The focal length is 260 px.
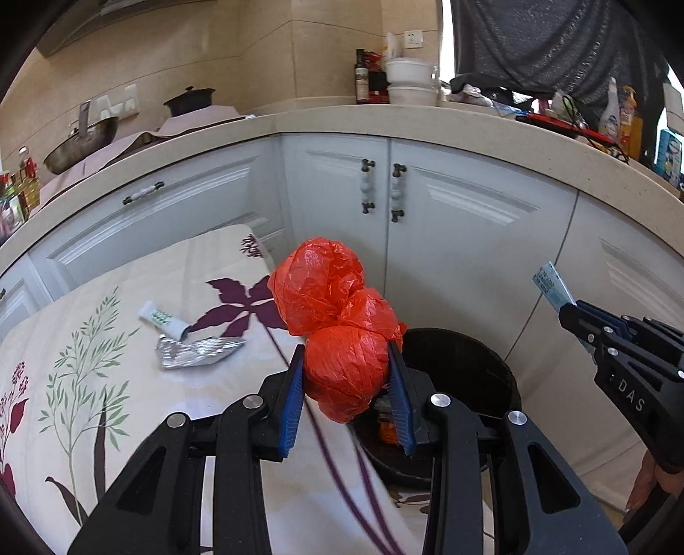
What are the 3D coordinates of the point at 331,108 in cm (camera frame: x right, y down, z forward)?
(-2.9, -36.8, 45.2)

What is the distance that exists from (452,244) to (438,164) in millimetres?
147

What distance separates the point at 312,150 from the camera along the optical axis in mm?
601

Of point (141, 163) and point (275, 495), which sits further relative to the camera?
point (141, 163)

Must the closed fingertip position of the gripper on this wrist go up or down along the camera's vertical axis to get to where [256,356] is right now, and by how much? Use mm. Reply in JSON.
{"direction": "down", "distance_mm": 23}

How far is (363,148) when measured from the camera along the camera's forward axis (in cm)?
48.4

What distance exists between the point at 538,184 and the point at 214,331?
44.0cm

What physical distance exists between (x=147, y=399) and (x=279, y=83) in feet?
3.21

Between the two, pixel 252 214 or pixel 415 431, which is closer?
pixel 415 431

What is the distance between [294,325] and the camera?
0.400ft

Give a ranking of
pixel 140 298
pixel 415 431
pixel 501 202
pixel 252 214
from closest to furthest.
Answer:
pixel 415 431 → pixel 140 298 → pixel 501 202 → pixel 252 214

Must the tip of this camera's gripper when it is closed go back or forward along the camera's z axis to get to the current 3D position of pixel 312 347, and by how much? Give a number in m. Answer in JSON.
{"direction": "back", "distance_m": 0.025}

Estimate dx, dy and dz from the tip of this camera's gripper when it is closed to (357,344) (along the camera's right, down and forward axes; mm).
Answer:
(5, -12, -29)

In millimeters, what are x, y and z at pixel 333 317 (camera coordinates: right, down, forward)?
(-5, 14, 118)

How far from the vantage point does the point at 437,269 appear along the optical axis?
500 millimetres

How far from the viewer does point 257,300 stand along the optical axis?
257mm

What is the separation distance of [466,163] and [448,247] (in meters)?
0.16

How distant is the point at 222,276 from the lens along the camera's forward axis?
0.30 meters

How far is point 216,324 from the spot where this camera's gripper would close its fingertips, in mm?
161

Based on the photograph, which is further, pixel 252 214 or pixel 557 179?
pixel 252 214

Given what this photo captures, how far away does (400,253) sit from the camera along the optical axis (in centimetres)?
55.6

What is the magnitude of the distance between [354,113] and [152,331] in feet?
1.59

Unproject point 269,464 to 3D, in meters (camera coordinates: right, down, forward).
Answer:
(-0.048, 0.113, 0.133)

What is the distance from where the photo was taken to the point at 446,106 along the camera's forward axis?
747mm

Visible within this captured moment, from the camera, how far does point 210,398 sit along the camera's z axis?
17.0 centimetres

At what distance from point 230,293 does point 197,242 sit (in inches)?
6.93

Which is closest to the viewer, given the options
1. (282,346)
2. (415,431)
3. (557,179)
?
(415,431)
